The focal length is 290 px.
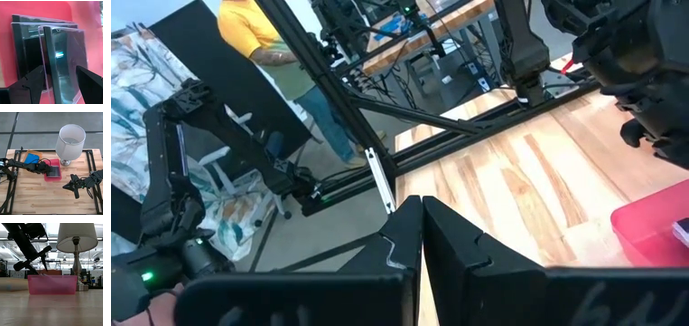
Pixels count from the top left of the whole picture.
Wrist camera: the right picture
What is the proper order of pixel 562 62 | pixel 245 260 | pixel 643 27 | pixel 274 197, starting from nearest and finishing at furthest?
pixel 643 27
pixel 562 62
pixel 245 260
pixel 274 197

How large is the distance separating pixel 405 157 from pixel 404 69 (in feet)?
7.23

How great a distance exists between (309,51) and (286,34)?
0.05m

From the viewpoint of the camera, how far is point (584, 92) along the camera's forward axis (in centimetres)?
60.2

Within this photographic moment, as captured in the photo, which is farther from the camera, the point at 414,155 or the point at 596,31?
the point at 414,155

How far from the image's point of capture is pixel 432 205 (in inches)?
3.72

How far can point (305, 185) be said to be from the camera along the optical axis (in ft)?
2.48

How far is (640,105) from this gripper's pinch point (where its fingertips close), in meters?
0.27

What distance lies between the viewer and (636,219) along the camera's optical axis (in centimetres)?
35.1

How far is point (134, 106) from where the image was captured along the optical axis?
7.056 feet

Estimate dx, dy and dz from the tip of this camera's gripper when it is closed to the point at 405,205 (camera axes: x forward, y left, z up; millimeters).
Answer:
(-14, 8, 4)

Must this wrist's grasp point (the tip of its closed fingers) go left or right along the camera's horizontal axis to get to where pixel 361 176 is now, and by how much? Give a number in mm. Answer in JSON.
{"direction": "left", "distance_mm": 109}

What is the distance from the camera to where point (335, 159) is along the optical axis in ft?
9.48

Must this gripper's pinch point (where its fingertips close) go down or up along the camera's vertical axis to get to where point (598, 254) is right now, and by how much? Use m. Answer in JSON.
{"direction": "down", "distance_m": 0.105}

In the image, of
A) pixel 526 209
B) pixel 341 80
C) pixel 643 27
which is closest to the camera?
pixel 643 27

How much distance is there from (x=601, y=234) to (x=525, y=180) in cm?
15.1

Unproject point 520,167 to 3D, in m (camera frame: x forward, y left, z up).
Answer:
(0.552, -0.229, -0.014)

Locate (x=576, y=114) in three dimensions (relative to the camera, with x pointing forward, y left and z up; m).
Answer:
(0.577, -0.351, 0.090)

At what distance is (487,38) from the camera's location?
161.8 cm

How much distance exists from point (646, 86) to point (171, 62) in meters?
3.17

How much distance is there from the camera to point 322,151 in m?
3.21

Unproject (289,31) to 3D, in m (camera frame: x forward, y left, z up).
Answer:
(0.524, 0.194, 0.230)

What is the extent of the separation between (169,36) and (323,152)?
1663 mm

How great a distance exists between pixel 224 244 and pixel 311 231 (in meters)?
0.83

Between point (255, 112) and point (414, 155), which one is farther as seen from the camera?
point (255, 112)

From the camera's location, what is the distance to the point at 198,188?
2.41 metres

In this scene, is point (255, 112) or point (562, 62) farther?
point (255, 112)
